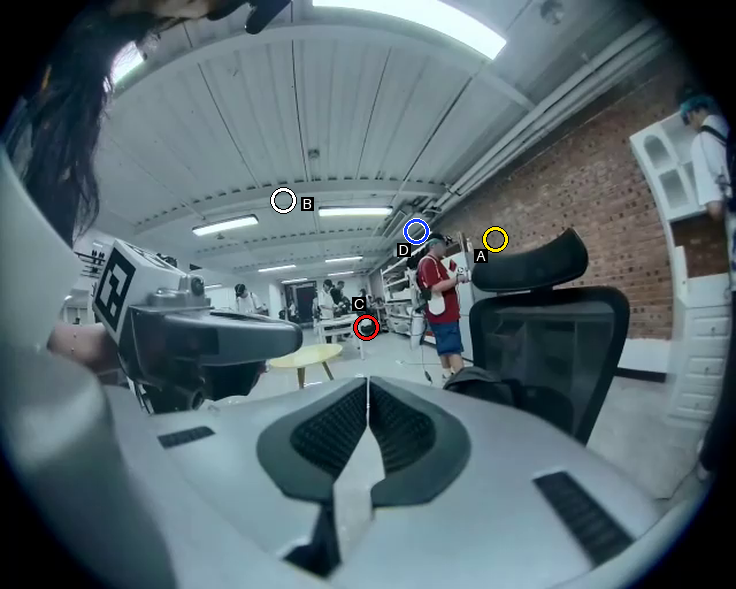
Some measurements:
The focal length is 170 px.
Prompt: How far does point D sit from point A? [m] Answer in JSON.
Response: {"result_m": 2.09}

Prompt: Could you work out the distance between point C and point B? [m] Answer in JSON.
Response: {"result_m": 3.83}

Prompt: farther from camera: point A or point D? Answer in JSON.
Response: {"result": "point D"}

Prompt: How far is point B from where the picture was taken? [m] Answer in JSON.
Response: {"result_m": 2.47}

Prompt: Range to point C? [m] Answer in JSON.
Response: {"result_m": 5.00}

